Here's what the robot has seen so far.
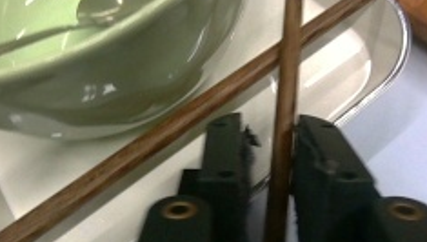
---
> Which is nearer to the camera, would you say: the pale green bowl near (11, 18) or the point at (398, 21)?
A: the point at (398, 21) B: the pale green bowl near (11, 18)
A
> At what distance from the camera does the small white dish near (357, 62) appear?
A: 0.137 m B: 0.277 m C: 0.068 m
A
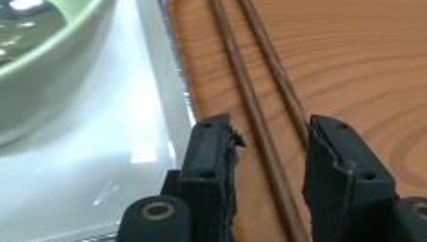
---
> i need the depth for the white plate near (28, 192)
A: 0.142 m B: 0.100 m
A
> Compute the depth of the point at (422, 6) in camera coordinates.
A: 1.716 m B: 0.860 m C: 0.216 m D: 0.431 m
C
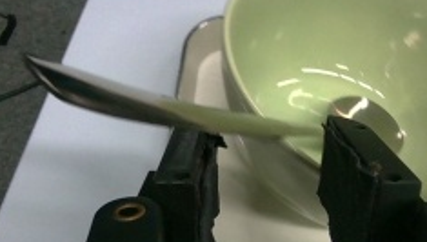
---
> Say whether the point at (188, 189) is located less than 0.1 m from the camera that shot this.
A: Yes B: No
A
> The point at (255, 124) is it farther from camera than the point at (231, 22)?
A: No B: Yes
A
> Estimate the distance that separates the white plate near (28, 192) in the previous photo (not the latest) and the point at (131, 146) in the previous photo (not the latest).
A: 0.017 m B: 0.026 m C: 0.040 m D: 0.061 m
C
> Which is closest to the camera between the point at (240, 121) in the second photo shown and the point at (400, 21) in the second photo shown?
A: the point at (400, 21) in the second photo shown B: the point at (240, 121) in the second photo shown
B
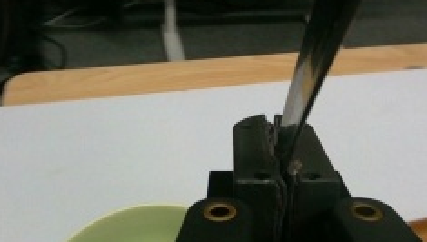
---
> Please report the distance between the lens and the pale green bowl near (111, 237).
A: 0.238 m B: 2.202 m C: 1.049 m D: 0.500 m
A
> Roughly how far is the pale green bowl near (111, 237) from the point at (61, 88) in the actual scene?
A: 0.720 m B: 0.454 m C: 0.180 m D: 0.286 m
D
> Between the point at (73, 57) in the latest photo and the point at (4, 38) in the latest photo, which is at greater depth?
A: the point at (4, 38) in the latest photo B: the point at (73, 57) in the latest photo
B
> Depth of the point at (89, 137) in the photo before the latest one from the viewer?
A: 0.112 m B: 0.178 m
B
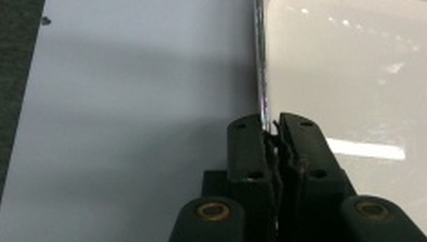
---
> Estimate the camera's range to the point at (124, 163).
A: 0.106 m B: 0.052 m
A
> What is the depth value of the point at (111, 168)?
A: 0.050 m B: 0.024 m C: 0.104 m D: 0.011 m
C
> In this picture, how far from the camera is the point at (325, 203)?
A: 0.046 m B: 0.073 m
B
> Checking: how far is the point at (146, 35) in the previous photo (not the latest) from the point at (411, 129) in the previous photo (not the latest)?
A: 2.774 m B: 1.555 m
B
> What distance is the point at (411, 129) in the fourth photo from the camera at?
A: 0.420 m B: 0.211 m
A
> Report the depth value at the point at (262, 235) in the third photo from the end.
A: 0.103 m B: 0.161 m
B
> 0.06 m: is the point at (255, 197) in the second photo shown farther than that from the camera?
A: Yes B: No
A
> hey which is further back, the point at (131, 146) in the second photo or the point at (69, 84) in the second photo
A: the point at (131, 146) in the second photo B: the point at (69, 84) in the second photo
A
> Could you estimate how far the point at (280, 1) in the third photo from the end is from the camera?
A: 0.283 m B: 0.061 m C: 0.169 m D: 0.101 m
C
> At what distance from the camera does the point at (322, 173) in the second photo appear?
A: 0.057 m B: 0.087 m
B
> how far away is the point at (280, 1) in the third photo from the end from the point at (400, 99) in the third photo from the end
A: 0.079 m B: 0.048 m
A
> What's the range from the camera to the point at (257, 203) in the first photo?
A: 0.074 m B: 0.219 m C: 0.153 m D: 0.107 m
D
